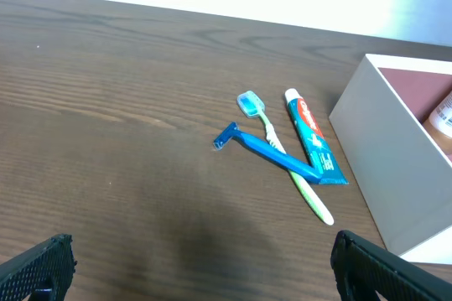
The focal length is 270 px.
Question: In this wrist-cam shot, is the bottle on the left or the right side of the fingers?
Answer: right

Question: In this wrist-cam shot, is the box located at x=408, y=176 on the left or the right side of the fingers?
Answer: right

Question: Advance the TCP 0.06 m along its approach direction: would it remain short of the box? True or false?
Answer: True.

Question: What's the approach distance from the fingertips to the bottle (meters)?
Answer: 0.22

